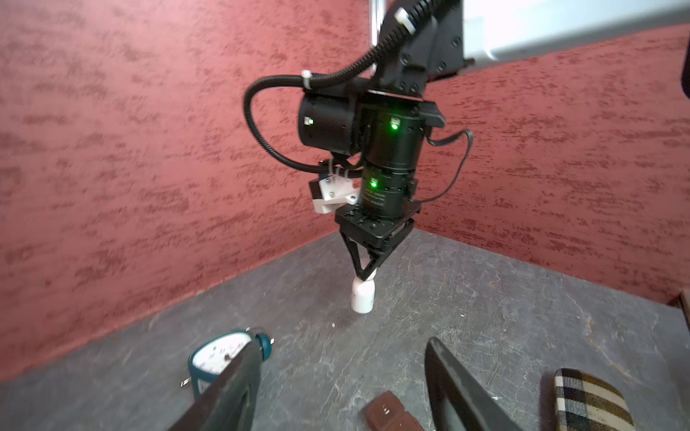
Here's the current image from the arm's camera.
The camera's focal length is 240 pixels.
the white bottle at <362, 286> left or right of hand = Right
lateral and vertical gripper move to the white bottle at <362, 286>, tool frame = Right by 1.3 inches, down by 6.4 inches
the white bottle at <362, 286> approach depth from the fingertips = 8.5 inches
